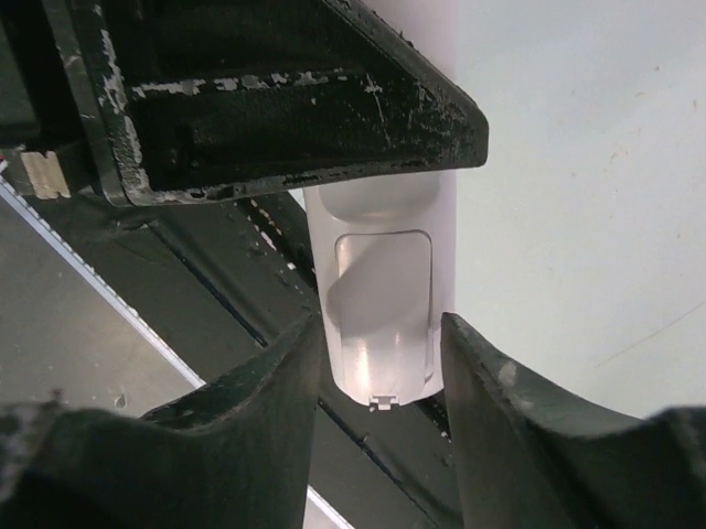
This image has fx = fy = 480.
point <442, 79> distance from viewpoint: 4.2 inches
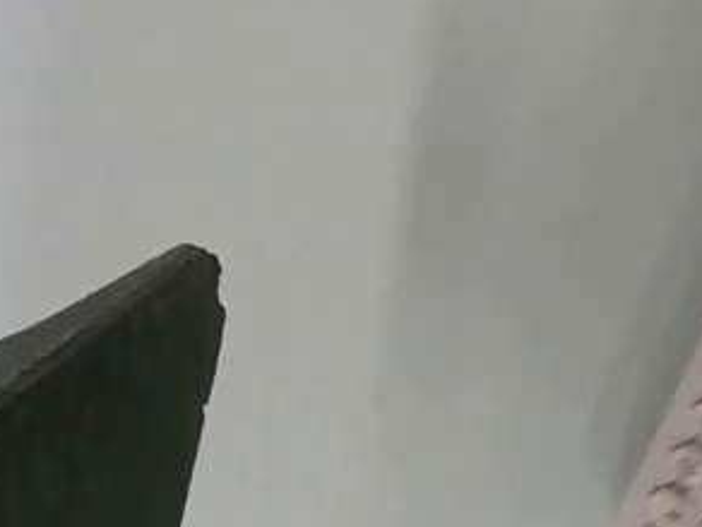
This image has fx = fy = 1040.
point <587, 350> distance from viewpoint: 10.2 inches
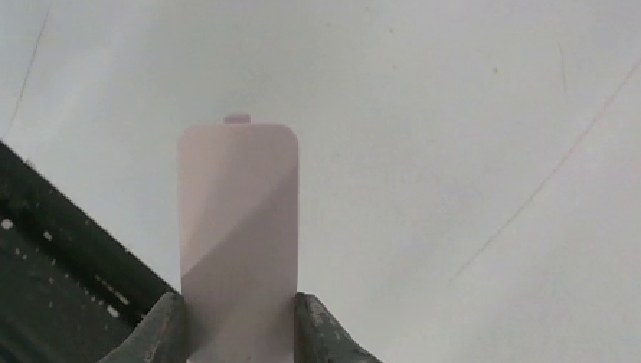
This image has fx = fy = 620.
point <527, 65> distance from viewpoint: 13.1 inches
